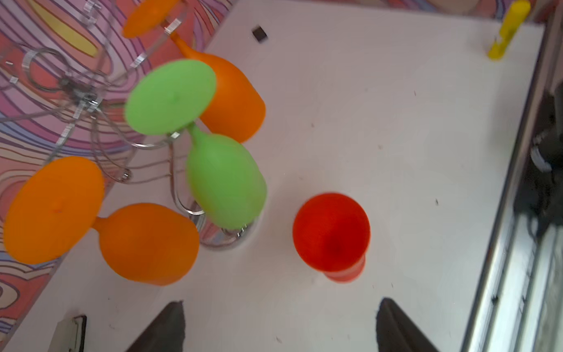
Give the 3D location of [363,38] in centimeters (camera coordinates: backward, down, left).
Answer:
(-59.9, -28.5, -18.1)

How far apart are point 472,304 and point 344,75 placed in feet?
1.403

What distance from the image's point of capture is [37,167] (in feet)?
1.755

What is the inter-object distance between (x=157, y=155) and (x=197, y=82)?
479 mm

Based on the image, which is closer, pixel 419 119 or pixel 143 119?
pixel 143 119

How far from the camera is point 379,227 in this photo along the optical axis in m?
0.450

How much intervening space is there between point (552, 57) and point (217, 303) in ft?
2.273

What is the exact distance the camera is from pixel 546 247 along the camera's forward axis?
15.16 inches

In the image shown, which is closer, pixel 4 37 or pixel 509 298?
pixel 509 298

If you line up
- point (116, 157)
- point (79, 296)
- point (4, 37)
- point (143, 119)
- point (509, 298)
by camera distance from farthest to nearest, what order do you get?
1. point (116, 157)
2. point (79, 296)
3. point (4, 37)
4. point (509, 298)
5. point (143, 119)

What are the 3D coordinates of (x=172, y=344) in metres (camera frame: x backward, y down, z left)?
(-0.075, 0.042, 0.029)

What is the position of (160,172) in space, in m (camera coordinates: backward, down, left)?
(-0.618, -0.010, 0.275)

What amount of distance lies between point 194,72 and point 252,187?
0.130m

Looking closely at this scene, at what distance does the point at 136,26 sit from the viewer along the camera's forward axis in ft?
0.825

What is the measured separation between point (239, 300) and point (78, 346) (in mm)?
314

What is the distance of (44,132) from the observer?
20.70 inches

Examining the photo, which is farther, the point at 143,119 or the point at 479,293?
the point at 479,293

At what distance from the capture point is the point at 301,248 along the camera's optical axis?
0.318m

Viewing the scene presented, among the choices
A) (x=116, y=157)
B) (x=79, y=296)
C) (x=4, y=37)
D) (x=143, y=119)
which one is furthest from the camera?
(x=116, y=157)

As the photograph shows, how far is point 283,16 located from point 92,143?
0.543 meters

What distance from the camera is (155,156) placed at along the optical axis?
640 mm

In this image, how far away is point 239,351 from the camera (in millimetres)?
438

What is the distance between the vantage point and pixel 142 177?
0.627 m
